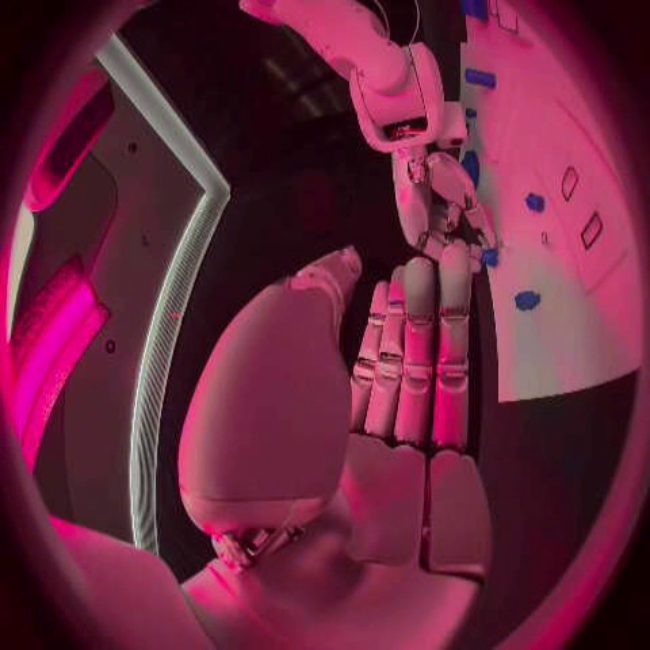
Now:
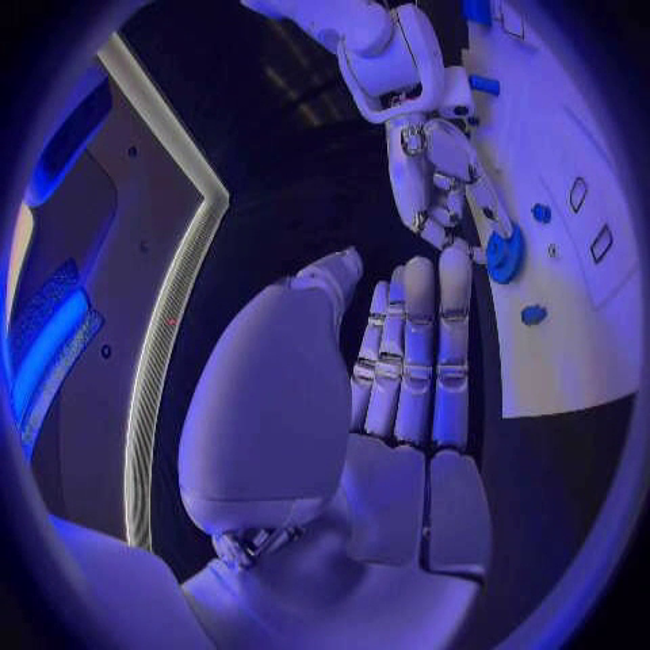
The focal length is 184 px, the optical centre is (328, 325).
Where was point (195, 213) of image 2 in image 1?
[196, 206]
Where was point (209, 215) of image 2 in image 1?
[210, 209]
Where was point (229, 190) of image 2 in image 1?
[230, 183]
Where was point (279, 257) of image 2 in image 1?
[280, 249]
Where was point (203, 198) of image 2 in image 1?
[204, 191]
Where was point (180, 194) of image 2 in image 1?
[181, 188]
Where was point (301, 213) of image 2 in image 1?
[302, 205]
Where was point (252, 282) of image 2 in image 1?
[254, 274]
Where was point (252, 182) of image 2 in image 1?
[253, 174]
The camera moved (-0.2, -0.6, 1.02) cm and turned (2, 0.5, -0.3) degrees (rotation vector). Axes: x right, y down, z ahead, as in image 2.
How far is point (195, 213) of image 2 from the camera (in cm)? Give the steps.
Match in image 1: (196, 206)
Lens distortion: too large to triangulate
Depth by eye ≈ 113.8 cm
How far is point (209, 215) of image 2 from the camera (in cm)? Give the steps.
Match in image 1: (210, 209)
Lens distortion: too large to triangulate
Depth by eye ≈ 122.2 cm
